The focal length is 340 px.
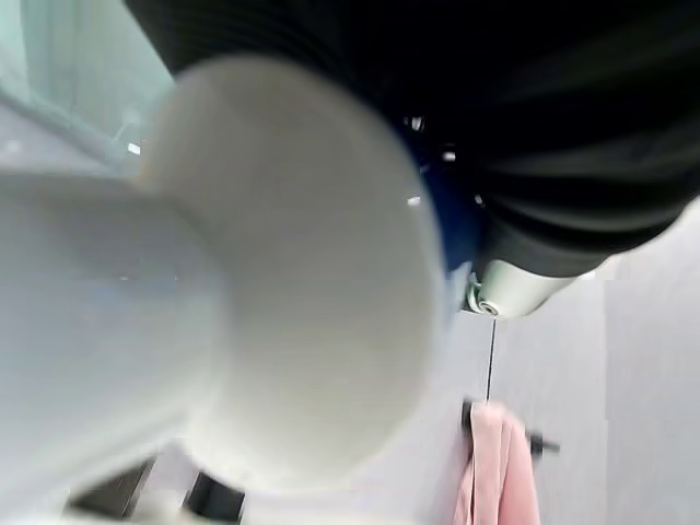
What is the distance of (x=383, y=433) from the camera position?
6.9cm

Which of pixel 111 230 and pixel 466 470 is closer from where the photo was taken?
pixel 111 230

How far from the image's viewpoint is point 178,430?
0.072m

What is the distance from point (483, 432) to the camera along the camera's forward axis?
0.684 m

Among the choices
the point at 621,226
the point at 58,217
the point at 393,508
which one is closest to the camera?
the point at 58,217

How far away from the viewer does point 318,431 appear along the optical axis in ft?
0.211

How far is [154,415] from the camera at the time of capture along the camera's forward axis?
0.211 feet

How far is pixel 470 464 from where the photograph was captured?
68.4cm

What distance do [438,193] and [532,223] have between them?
0.066 feet

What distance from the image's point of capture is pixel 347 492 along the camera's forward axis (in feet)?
1.623

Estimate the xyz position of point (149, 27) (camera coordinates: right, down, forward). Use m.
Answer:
(-0.045, -0.056, 0.073)

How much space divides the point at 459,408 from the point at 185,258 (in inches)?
29.44

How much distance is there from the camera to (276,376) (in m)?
0.061

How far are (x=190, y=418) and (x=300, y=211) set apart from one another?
0.167 feet

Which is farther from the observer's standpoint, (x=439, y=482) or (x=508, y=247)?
(x=439, y=482)

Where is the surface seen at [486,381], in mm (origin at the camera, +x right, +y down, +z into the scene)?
(300, 226, 795)

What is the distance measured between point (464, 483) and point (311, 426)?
72.7cm

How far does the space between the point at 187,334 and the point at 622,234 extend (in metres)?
0.090

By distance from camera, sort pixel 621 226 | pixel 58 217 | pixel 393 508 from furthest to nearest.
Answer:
pixel 393 508 → pixel 621 226 → pixel 58 217

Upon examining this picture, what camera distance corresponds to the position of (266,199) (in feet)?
0.186

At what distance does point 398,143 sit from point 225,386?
0.059 meters

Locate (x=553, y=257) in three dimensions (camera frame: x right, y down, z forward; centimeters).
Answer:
(4.7, -0.6, 8.1)

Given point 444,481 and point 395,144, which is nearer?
point 395,144
